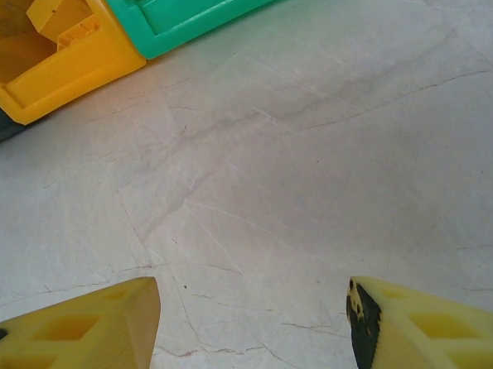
Question: Move the jaws to point at the yellow lego at pixel (56, 5): how far each way?
Answer: left 0.14 metres; up 0.08 metres

Question: How far does the arm still need to advance before the fingertips are even with the yellow lego at pixel (56, 5)?
Answer: approx. 0.20 metres

